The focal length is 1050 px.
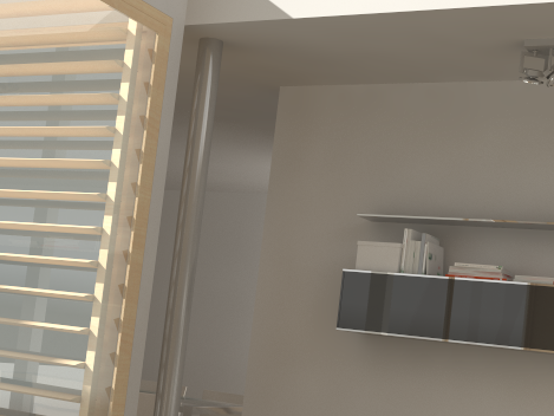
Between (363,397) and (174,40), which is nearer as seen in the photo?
(174,40)

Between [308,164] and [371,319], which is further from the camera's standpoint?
[308,164]

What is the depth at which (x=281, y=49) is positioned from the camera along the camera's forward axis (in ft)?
17.3

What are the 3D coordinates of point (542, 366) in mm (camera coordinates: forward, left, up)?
(5096, -1277, -767)

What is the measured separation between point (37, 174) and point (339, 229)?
2.04 m

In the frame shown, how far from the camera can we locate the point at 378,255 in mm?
5279

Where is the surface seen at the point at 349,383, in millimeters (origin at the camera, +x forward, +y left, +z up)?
(5535, -381, -929)

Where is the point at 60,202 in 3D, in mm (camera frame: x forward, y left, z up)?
(4287, 892, 22)

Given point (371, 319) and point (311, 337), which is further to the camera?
point (311, 337)

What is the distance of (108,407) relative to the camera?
462 cm

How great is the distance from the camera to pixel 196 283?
34.6ft

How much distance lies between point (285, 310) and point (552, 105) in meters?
1.75

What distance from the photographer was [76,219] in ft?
14.4

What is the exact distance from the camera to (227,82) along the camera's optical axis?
6064 mm

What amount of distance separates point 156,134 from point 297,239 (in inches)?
50.0

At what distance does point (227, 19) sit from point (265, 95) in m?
1.37

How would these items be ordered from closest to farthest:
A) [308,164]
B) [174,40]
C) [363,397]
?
1. [174,40]
2. [363,397]
3. [308,164]

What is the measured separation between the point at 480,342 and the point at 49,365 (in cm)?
202

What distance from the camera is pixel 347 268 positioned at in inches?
222

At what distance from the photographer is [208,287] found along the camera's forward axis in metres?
10.5

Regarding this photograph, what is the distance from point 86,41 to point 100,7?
0.18m

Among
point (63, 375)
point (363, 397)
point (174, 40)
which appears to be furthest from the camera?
point (363, 397)

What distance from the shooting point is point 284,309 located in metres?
5.78
